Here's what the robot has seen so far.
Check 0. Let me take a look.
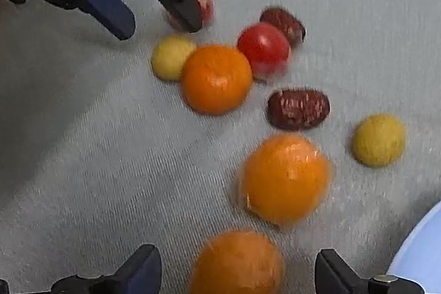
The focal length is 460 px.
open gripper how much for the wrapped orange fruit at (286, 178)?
Approximately 0.04 m.
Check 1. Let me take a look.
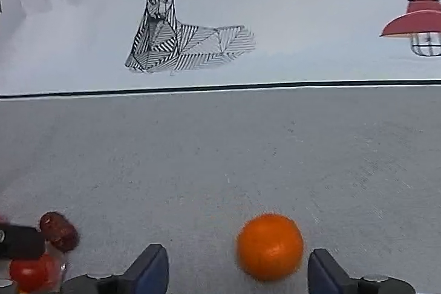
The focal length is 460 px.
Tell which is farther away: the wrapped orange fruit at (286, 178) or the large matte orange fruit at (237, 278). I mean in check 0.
The wrapped orange fruit.
